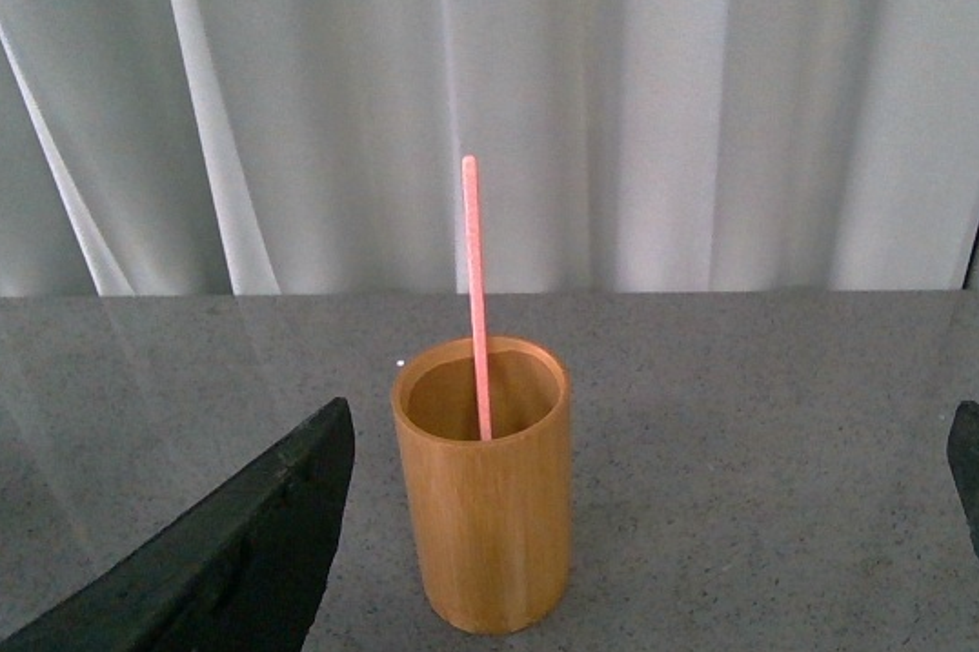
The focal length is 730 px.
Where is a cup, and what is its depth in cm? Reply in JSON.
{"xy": [490, 503], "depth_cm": 32.3}
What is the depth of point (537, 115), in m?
0.571
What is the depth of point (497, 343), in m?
0.375
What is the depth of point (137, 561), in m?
0.069
